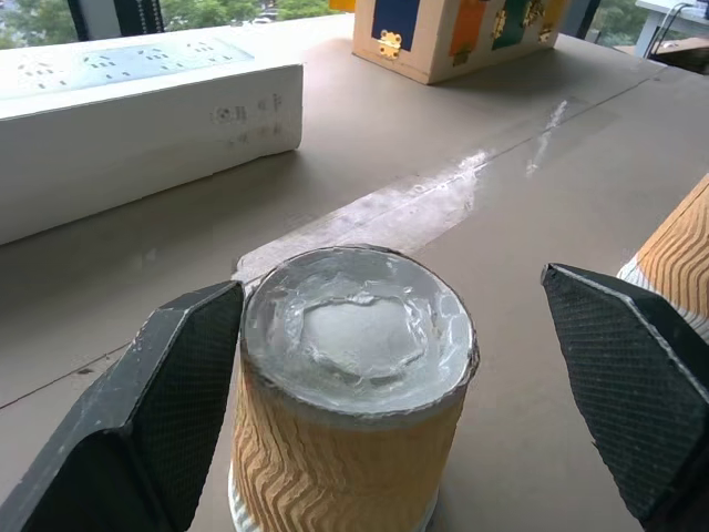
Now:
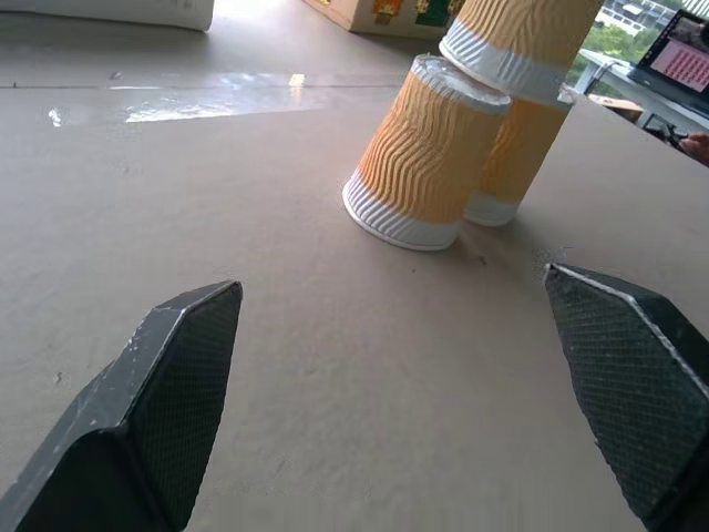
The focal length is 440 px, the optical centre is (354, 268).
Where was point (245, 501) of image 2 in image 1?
out of view
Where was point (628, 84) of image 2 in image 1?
[705, 26]
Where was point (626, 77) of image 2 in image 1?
[702, 18]
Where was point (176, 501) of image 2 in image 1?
on the gripper
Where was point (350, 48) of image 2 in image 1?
[440, 107]
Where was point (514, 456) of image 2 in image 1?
out of view
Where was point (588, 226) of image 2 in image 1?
out of view
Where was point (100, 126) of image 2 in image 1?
hidden
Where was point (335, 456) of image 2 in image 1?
out of view
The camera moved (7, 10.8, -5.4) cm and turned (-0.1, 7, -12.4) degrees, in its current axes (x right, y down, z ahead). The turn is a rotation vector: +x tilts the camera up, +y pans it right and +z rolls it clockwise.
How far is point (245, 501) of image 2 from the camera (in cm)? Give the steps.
Match in image 1: out of view, so can't triangulate
Depth ≈ 12.8 cm
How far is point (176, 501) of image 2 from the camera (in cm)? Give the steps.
Match in image 1: it moves with the camera, so can't triangulate
Depth ≈ 6.8 cm
